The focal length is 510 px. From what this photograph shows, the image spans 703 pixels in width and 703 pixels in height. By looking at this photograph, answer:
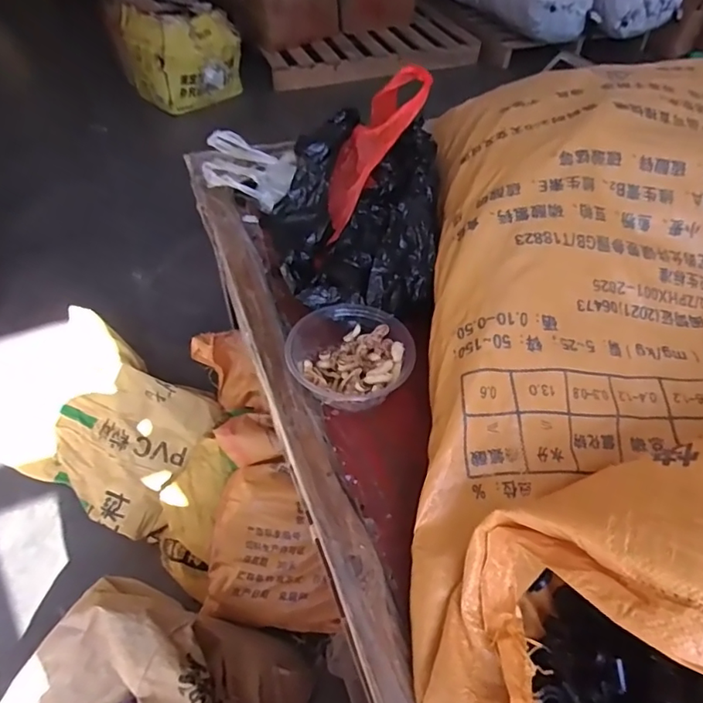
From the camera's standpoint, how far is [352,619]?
40.6cm

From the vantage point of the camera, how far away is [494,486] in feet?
1.408

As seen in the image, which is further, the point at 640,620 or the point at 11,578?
the point at 11,578

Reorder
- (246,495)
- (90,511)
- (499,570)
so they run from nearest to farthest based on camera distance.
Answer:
(499,570)
(246,495)
(90,511)

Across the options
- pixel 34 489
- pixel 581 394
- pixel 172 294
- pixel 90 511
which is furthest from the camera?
pixel 172 294

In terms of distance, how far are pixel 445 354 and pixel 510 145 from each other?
26.2 cm

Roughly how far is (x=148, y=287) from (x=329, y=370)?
145.4 cm

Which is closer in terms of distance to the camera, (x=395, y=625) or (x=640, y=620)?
(x=640, y=620)

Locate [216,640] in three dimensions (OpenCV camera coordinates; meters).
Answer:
(-0.219, 0.472, 0.816)

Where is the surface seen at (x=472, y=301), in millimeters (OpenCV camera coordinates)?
(122, -49, 509)

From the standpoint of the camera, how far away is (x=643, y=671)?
1.142ft

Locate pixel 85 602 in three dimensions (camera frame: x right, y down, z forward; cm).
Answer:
(-40.3, 38.3, 77.7)

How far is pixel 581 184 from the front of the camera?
1.740 ft

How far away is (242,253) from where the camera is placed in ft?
2.353

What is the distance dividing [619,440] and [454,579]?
0.208m

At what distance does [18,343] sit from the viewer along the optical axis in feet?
5.173

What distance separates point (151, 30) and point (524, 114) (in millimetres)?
2402

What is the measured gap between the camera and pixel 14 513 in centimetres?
119.1

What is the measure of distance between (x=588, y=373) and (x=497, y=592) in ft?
0.736

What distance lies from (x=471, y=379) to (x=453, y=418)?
39 mm

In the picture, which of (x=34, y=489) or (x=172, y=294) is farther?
(x=172, y=294)

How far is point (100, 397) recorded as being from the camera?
1.167 m

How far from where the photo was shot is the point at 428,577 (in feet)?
1.311
